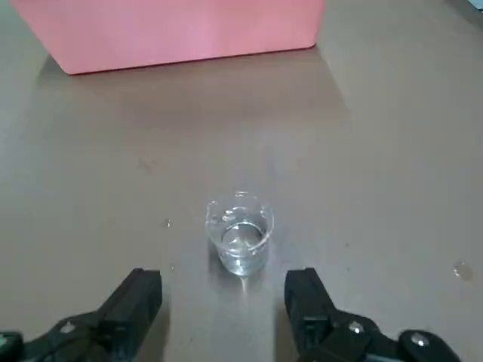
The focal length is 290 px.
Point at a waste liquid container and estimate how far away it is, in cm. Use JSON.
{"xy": [174, 30], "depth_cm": 30.5}
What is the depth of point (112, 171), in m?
0.252
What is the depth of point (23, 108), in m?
0.310
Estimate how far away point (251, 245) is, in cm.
20.5
